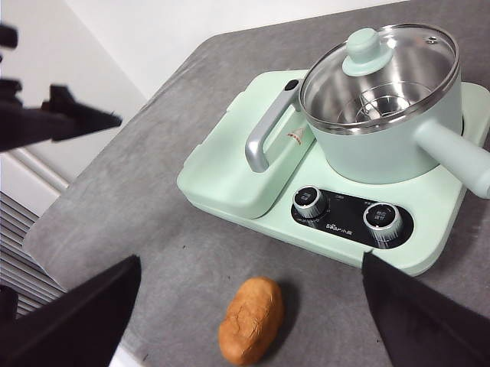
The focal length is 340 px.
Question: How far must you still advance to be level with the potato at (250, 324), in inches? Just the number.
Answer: 6.9

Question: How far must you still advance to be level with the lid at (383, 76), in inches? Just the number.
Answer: 10.8

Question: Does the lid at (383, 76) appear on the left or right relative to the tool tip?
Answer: right

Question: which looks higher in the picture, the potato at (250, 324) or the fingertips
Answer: the fingertips

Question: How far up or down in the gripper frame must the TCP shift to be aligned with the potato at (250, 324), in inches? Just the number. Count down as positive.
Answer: 7.6

